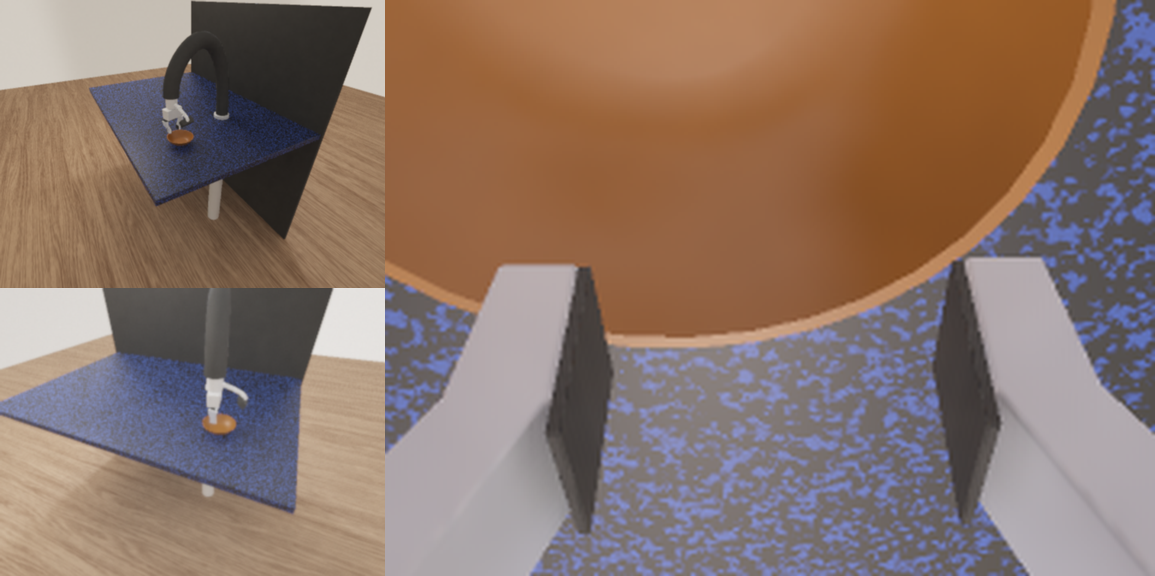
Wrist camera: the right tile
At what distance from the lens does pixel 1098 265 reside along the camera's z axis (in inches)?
7.67

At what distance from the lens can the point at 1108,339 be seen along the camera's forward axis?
213 millimetres

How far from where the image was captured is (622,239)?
16.6 centimetres

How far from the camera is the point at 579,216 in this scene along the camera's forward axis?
0.540 feet

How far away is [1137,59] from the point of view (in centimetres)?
15.6

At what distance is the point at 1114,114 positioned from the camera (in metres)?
0.17

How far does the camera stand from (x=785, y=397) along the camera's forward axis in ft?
0.76

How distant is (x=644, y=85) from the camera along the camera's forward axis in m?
0.16

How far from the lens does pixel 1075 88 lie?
0.396ft
